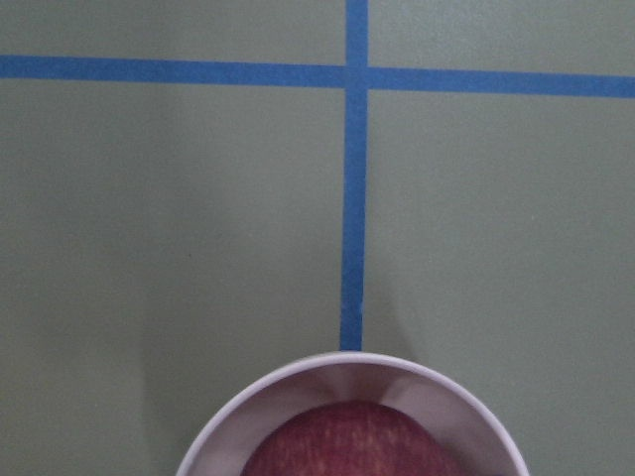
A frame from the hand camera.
(1) Distance of the surface at [42, 210] from the lens?
1) 28 cm
2) 20 cm
3) 41 cm
4) 59 cm
Solution: 2
(2) Is it more than 40 cm from the camera to the surface at [101, 396]?
1) Yes
2) No
Solution: 2
(3) Please tell me the depth of the surface at [38, 88] as seen from the camera.
1) 20 cm
2) 8 cm
3) 13 cm
4) 30 cm
Solution: 1
